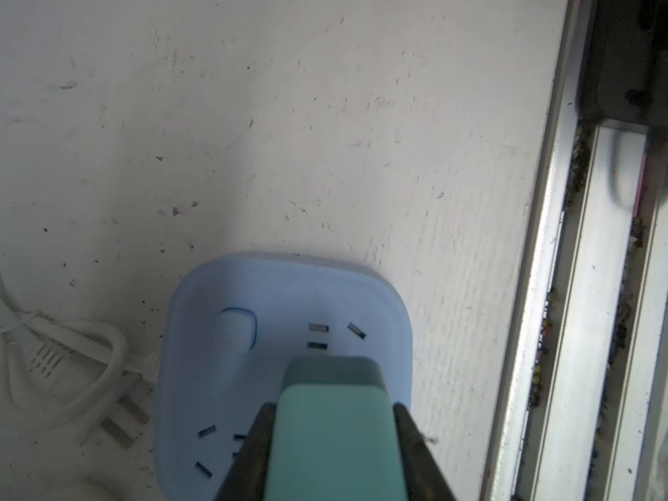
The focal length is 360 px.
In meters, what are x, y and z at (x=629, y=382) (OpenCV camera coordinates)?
(0.129, 0.053, 0.164)

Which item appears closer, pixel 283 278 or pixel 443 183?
pixel 283 278

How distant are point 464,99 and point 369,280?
0.09m

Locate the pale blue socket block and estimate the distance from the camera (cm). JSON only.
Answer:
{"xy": [288, 291], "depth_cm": 13.8}

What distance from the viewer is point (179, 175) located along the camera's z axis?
0.554 feet

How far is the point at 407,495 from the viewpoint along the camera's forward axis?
0.07 meters

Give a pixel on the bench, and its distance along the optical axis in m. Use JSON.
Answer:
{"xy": [211, 69], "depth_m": 0.164}

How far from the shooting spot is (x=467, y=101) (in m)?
0.16

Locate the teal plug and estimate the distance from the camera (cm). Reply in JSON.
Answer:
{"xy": [335, 461], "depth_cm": 7.1}

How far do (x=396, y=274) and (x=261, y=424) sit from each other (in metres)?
0.10

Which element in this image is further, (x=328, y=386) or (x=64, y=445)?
(x=64, y=445)

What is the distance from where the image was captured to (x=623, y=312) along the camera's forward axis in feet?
0.54

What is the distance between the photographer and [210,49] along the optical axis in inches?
6.45

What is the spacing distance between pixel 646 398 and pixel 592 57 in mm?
141

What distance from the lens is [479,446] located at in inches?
6.68

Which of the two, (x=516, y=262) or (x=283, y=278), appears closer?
(x=283, y=278)

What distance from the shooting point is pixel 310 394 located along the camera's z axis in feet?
0.27

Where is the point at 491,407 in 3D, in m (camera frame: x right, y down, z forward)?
(0.071, 0.065, 0.168)

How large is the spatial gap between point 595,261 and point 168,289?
196 millimetres

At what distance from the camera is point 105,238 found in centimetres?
17.3
